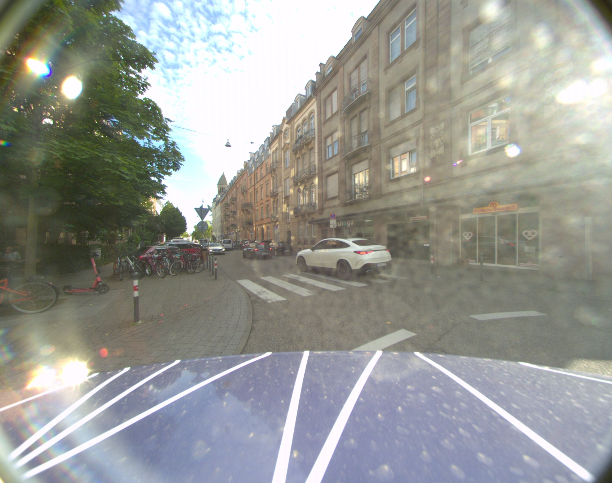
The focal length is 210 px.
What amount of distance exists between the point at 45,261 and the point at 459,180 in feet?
61.9

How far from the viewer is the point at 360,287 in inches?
288

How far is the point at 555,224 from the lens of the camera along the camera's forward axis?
725 cm

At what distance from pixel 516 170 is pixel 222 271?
14.3 metres

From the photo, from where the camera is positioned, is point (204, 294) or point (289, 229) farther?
point (289, 229)

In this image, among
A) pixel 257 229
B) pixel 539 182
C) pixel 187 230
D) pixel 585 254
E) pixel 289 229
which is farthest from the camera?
pixel 187 230

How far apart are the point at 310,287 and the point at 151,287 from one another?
585cm

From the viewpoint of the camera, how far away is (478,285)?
715cm

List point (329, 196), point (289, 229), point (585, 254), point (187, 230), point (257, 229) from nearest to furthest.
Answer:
point (585, 254) < point (329, 196) < point (289, 229) < point (257, 229) < point (187, 230)

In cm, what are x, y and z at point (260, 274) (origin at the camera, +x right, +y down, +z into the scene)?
(-238, 155, 1092)

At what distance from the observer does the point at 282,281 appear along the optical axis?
8979 mm

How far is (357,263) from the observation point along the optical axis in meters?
7.35

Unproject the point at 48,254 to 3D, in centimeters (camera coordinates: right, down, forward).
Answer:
(-1147, 46, 952)

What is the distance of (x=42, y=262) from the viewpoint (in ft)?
30.8

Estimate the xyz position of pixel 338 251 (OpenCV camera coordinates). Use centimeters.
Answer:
(120, 30, 818)

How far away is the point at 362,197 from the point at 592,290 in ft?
35.7

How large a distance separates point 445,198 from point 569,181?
4.27 meters

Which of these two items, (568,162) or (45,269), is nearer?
(568,162)

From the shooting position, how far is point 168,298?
6.36 metres

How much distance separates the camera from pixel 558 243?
7204mm

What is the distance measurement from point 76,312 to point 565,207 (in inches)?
564

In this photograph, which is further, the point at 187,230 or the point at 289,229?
the point at 187,230

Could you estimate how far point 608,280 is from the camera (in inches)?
258
